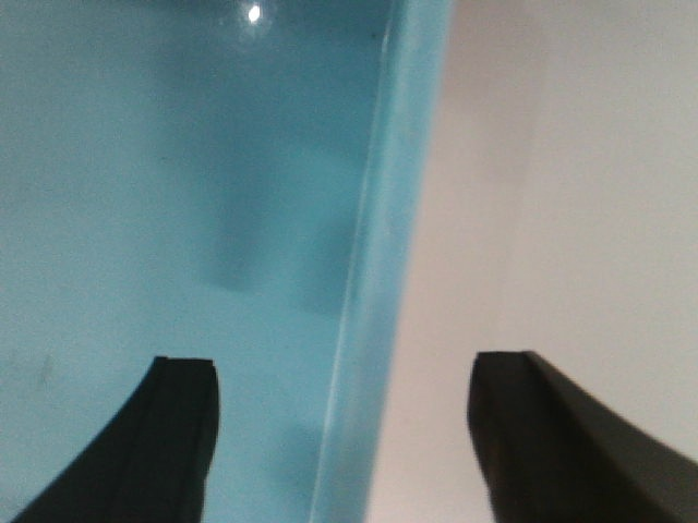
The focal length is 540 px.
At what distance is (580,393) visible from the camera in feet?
0.306

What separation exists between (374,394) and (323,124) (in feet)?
0.277

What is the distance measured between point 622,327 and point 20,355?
0.200 meters

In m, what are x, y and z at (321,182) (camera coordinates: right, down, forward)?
(-0.008, -0.018, 0.163)

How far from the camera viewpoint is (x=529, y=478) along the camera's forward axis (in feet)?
0.259

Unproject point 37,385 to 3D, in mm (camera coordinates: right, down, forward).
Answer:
(-96, 44, 168)

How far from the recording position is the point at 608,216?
0.616ft

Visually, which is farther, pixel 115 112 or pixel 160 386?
pixel 115 112

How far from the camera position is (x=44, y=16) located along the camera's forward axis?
0.163 metres

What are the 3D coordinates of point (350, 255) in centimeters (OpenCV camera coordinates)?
(0.1, 0.4, 16.3)

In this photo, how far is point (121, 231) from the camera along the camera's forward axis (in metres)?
0.165

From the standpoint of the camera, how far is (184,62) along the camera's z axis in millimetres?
163

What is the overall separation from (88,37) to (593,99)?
6.31 inches

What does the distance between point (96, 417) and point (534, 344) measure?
0.142 metres

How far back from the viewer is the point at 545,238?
0.600 feet

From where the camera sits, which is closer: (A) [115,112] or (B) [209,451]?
(B) [209,451]

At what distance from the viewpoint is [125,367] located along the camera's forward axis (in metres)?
0.167

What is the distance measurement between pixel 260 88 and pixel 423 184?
0.188ft

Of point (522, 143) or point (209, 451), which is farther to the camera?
point (522, 143)

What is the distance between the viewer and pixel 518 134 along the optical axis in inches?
6.93

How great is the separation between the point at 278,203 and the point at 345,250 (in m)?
0.025
